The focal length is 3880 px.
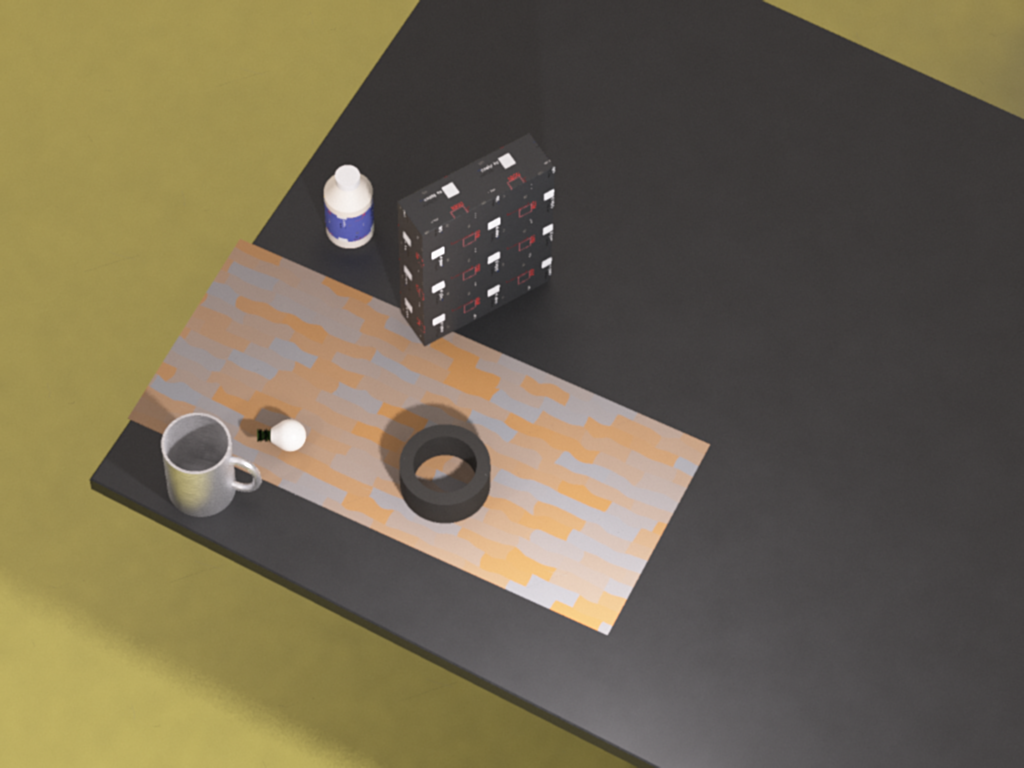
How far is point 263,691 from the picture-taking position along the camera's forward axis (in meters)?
5.354

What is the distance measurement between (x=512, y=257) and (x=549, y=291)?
11.5 centimetres

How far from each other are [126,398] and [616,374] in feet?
3.559

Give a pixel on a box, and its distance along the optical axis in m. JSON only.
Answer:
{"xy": [476, 239], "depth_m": 4.604}

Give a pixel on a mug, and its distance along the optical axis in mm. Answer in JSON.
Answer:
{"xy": [202, 465], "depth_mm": 4663}

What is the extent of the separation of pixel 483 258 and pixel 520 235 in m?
0.053

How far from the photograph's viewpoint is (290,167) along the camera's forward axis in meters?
5.772

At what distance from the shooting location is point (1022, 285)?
15.755 feet

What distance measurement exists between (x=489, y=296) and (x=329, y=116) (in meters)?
1.143

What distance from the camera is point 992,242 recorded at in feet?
15.853

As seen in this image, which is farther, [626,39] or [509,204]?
[626,39]

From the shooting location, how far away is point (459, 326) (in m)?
4.759

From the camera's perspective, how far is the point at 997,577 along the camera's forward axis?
460.4 centimetres

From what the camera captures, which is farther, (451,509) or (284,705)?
(284,705)

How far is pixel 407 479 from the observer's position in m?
4.605

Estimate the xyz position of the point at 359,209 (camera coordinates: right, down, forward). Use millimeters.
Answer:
(-187, -214, 4747)

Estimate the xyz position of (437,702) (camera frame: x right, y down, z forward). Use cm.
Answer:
(-10.3, 43.9, 534.8)

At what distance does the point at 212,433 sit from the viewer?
4609 mm

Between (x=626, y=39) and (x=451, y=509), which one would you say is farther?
(x=626, y=39)
